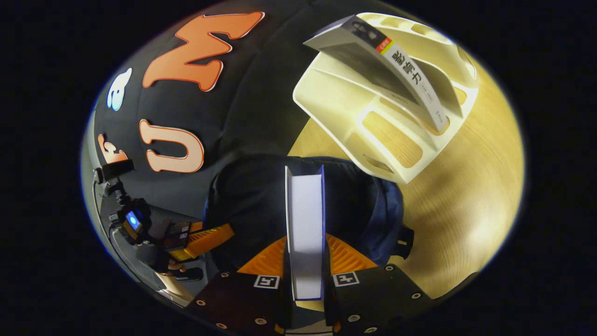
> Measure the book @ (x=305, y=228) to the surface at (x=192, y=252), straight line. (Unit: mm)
169mm
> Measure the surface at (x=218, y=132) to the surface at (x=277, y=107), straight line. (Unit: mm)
235mm
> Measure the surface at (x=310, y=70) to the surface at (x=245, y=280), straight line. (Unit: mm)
336mm
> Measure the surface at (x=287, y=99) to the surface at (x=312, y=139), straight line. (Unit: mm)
188mm
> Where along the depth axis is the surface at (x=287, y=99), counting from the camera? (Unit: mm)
459mm
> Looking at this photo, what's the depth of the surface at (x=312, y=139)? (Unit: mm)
525mm
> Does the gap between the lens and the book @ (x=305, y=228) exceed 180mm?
no
